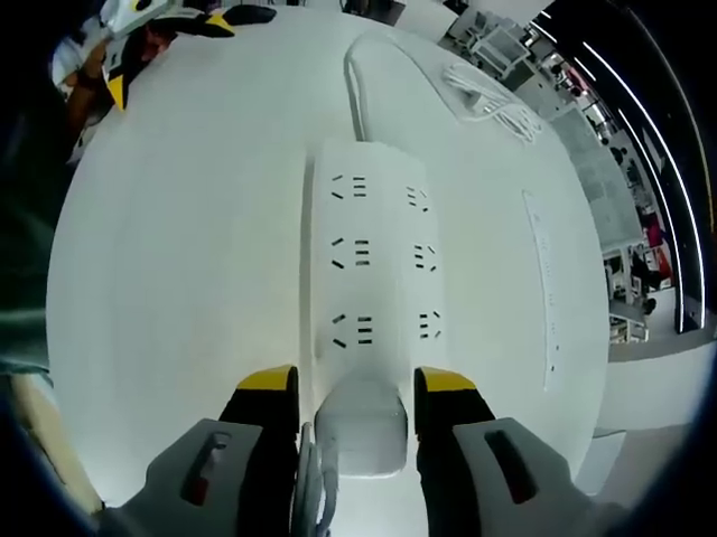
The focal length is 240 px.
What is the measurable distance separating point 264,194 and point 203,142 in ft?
0.264

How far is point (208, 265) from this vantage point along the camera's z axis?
0.435 ft

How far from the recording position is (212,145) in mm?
148

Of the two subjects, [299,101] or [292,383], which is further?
[299,101]

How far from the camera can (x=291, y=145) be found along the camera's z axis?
0.560 ft

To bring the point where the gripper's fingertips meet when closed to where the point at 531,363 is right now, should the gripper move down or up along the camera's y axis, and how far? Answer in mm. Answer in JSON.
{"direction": "down", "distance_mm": 61}

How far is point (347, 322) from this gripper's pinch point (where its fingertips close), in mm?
30

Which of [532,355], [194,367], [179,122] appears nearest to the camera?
[194,367]

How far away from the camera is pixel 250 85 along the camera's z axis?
0.563ft

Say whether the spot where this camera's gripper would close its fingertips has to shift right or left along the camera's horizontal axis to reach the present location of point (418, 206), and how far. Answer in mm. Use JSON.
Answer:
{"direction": "right", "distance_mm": 32}

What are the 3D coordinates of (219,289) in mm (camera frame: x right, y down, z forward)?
(-88, 14, 132)

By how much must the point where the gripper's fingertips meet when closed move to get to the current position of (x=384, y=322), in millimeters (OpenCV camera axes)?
(4, -24, 6)

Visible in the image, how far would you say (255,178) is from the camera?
0.155 meters

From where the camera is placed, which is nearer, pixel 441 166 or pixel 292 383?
pixel 292 383

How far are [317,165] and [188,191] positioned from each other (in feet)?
0.327

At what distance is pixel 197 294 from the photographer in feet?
0.414

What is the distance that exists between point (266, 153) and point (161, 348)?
16.2 cm

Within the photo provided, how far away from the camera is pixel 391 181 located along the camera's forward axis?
0.158 meters

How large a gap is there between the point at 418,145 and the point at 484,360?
224mm

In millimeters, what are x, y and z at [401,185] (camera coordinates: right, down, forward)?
(31, -59, 161)

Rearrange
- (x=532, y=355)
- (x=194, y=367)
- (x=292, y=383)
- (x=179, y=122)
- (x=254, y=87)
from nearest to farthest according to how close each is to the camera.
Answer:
(x=292, y=383) < (x=194, y=367) < (x=179, y=122) < (x=254, y=87) < (x=532, y=355)

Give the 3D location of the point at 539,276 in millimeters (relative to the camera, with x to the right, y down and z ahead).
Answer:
(243, 13, 250)

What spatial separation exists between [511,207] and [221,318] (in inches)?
13.03

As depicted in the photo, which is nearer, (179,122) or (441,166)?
(179,122)

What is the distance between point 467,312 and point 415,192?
0.370ft

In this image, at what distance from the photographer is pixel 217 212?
5.56 inches

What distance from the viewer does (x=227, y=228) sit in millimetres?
142
